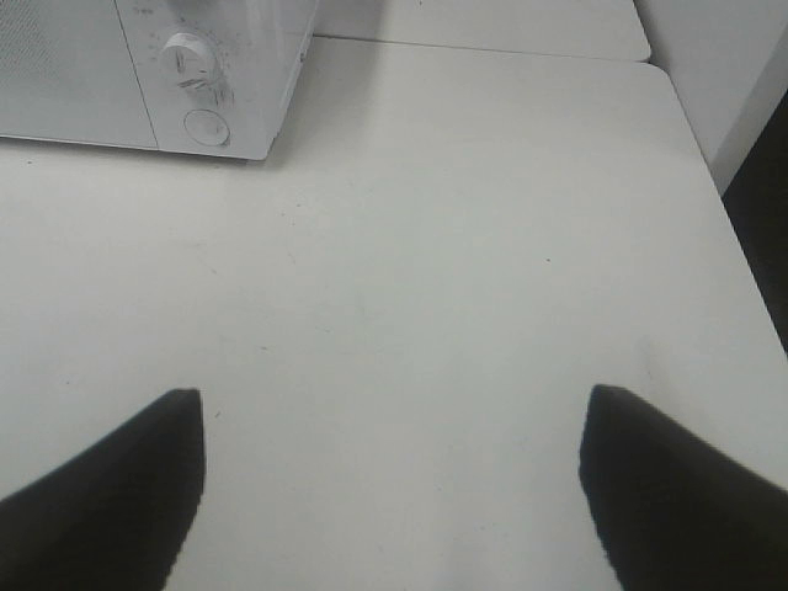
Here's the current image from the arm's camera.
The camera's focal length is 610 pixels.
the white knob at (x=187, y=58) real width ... 38 mm
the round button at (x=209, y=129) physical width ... 37 mm
